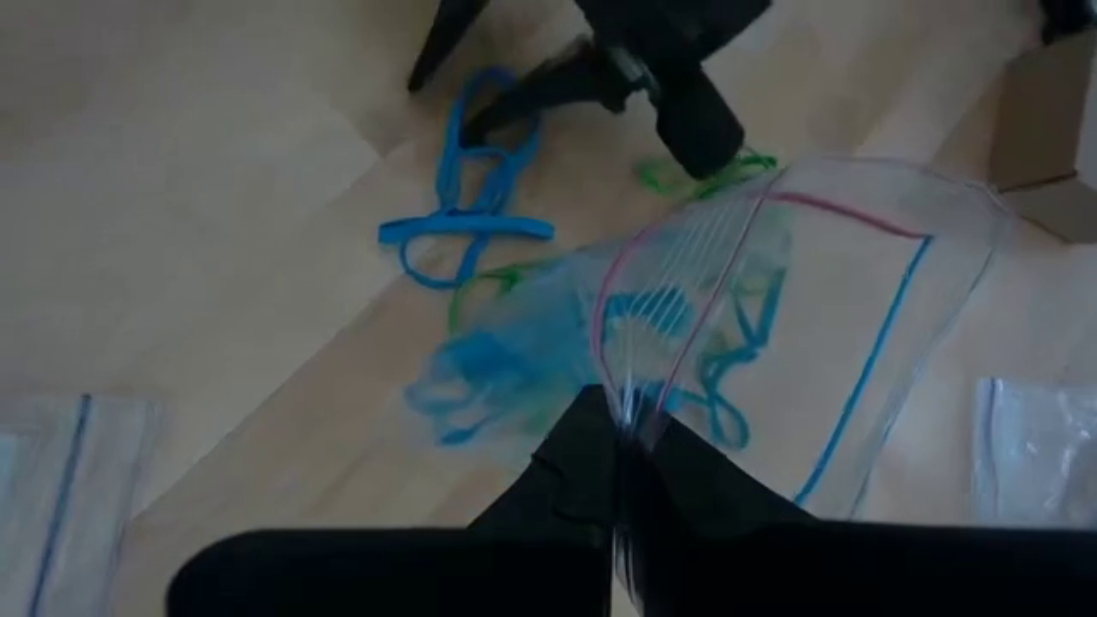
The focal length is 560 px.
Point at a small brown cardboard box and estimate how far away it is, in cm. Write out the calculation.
Pixel: (1046, 134)
Edges: (1043, 48), (1043, 227)
Size in pixels = 227 - 48 = 179 px
True size ≈ 11.9 cm
Depth = focal length · true size / size in pixels = 560 · 11.9 / 179 = 37.2 cm
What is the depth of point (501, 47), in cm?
26.7
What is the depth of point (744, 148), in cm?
31.3
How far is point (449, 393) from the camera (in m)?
0.253
